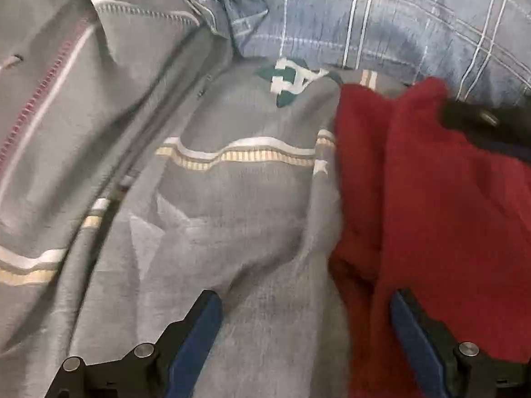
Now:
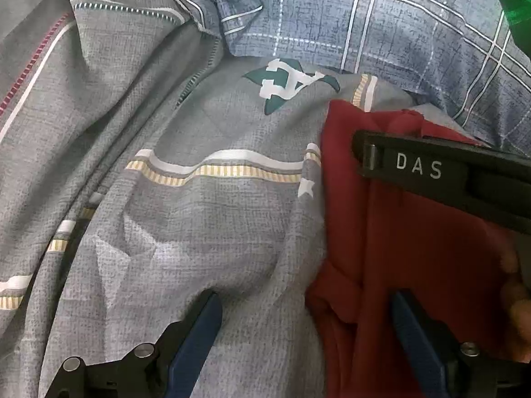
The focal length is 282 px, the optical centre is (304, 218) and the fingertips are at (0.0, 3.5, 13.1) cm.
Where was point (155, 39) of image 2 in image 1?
[174, 40]
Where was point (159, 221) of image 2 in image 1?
[190, 200]
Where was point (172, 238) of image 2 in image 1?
[202, 214]
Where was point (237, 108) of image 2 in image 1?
[251, 102]
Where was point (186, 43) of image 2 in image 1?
[201, 45]
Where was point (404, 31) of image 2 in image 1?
[400, 28]
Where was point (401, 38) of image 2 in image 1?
[397, 35]
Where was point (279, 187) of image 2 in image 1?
[297, 169]
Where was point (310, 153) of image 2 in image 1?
[321, 138]
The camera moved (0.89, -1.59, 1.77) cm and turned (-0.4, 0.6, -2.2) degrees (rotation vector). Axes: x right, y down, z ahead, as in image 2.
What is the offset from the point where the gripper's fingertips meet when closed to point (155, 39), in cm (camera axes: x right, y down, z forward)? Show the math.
Same point in image 1: (174, 40)
Lens distortion: too large to triangulate
Depth by eye ~ 14.5 cm
Right of the camera ~ -10.3 cm
Down from the camera ~ -12.4 cm
From the fingertips = (right, down, depth) - fingertips = (-10.3, -12.4, 14.5) - (0.0, 3.5, 13.1) = (-10.3, -15.9, 1.4) cm
Between the fingers? no
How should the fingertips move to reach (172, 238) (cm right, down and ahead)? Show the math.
Same point in image 1: (202, 214)
Lens distortion: noticeable, but triangulation still works here
Without the rotation = (202, 214) rotated by (0.4, -0.6, 2.2) degrees = (199, 208)
Shift in y = 208 - 238 = -30 px
Pixels from centre = 208 - 218 = -10 px
Depth = (focal length * move down - pixels from centre * move ahead) / shift = (282 * (-1.59) - (-10) * 1.77) / (-30) = (-448.38 - (-17.7)) / (-30) = -430.68 / (-30) = 14.4 cm
Right of the camera ~ -7.4 cm
Down from the camera ~ 1.1 cm
From the fingertips = (right, down, depth) - fingertips = (-7.4, 1.1, 14.4) - (0.0, 3.5, 13.1) = (-7.4, -2.4, 1.3) cm
Between the fingers? no
